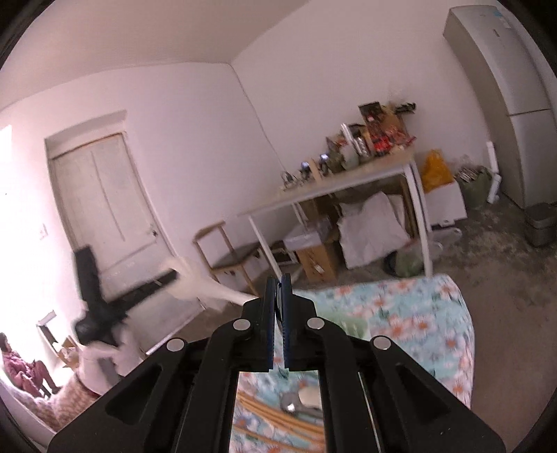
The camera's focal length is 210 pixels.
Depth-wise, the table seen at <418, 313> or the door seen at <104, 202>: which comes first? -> The table.
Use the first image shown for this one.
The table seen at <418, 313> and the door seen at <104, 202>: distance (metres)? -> 2.14 m.
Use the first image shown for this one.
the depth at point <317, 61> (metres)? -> 1.79 m.
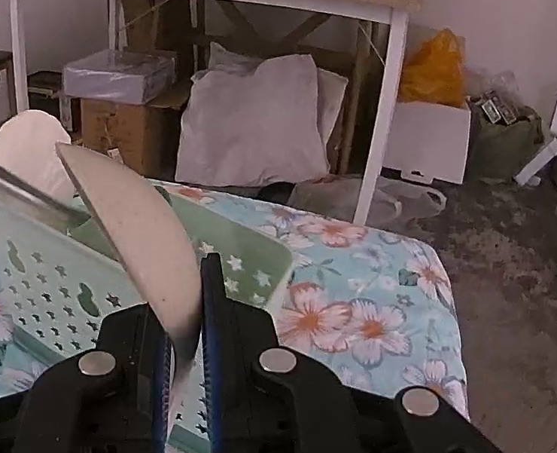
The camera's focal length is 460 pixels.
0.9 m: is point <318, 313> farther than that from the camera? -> Nope.
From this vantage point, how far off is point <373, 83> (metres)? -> 1.75 m.
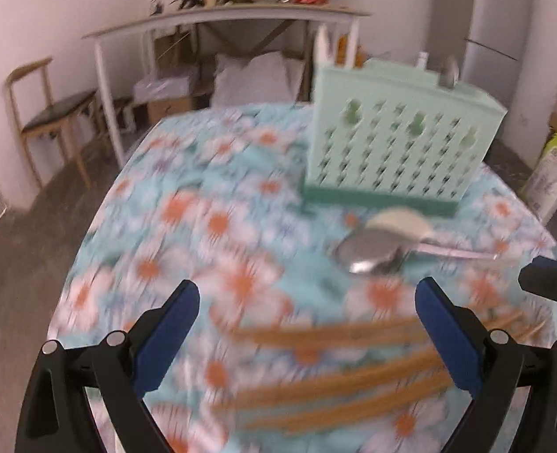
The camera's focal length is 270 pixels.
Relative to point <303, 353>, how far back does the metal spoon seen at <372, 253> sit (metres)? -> 0.05 m.
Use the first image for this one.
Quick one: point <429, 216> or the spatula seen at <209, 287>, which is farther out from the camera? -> Point <429, 216>.
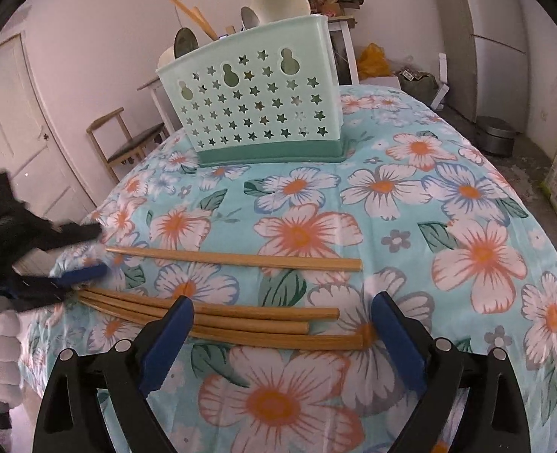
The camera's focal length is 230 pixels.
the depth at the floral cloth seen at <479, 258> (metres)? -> 0.10 m.
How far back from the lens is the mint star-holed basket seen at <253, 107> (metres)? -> 0.20 m.
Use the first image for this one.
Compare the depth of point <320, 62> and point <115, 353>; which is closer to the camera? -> Point <115, 353>.
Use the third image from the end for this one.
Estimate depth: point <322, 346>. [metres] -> 0.34 m.
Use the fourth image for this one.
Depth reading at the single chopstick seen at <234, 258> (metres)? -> 0.14 m.
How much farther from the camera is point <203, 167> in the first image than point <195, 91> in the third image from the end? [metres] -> 0.64 m.
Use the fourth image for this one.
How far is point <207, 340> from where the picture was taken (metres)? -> 0.11 m.
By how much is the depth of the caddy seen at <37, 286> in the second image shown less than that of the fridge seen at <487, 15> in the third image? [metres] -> 0.72 m.
